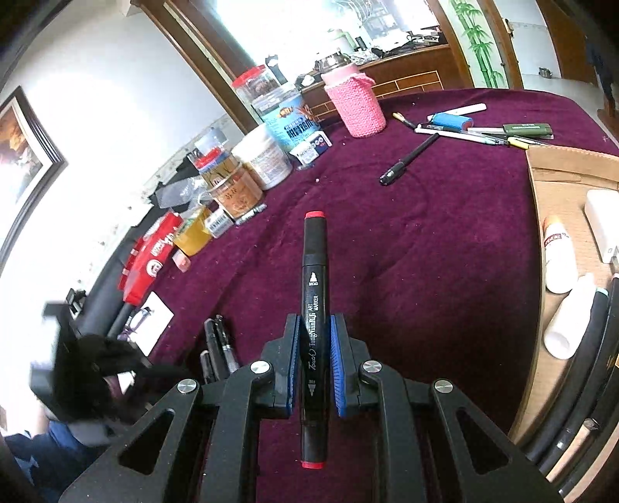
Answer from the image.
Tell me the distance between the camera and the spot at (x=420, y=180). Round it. 25 cm
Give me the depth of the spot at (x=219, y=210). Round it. 43 cm
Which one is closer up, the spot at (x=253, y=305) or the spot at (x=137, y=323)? the spot at (x=253, y=305)
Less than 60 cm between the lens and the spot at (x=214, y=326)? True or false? true
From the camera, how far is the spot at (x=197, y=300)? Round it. 34 cm
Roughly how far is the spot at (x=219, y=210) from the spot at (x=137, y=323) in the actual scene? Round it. 30 cm
